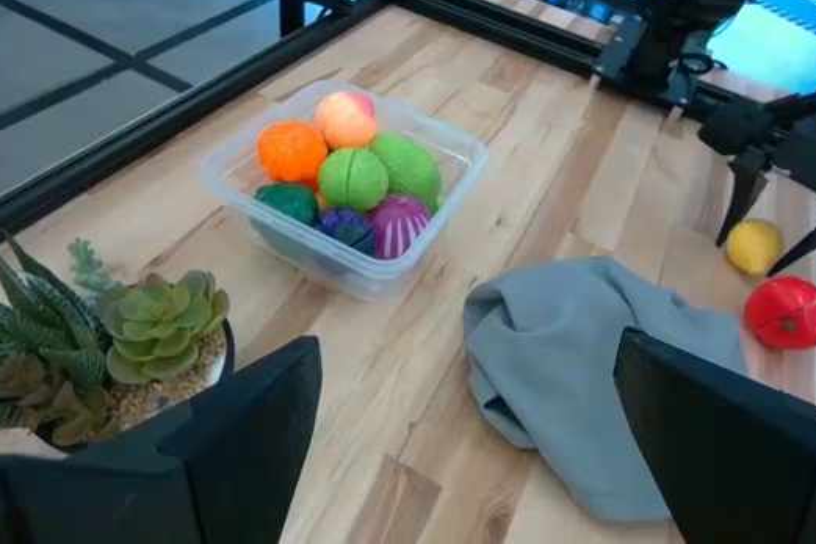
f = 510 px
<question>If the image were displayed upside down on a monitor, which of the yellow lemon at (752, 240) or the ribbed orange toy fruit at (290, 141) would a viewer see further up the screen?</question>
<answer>the yellow lemon</answer>
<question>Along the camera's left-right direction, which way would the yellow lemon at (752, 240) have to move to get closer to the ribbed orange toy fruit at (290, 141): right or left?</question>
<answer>left</answer>
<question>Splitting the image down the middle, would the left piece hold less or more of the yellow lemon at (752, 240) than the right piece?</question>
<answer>less</answer>
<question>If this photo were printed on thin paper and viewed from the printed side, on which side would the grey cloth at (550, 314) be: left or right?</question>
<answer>right</answer>
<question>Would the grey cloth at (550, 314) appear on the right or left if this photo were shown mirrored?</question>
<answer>left</answer>
